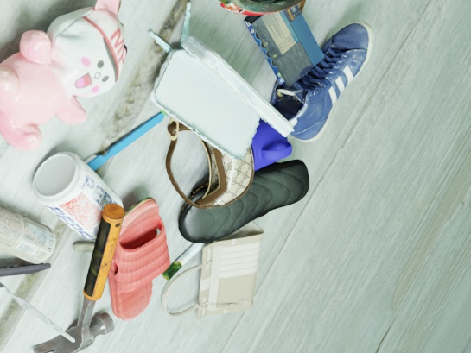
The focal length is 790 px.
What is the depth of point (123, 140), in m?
1.136
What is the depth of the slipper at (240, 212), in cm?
135.2
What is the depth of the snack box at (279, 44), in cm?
127.2
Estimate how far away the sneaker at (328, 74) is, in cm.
136.0
